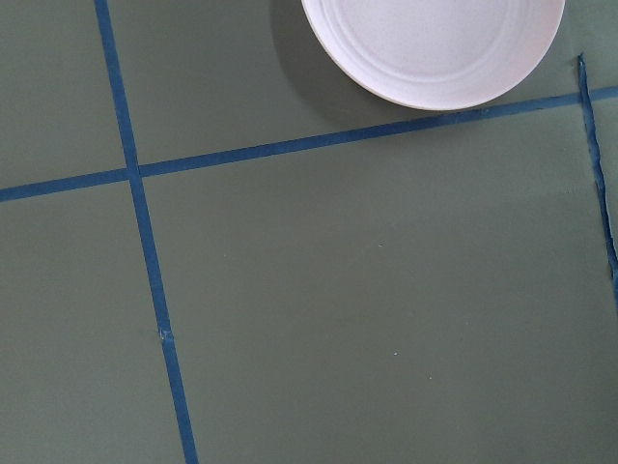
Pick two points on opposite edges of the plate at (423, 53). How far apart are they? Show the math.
Real size ≈ 18.1 cm
Edge pixels: (329, 55), (544, 55)
Apparent size = 544 − 329 = 215 px
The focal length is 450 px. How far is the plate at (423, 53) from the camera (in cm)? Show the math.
Depth = focal length × real size ÷ apparent size = 450 × 18.1 ÷ 215 = 37.9 cm
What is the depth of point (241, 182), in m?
0.379
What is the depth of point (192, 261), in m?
0.376
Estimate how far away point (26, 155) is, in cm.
36.0
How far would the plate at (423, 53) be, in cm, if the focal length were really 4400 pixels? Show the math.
Depth = focal length × real size ÷ apparent size = 4400 × 18.1 ÷ 215 = 370.4 cm
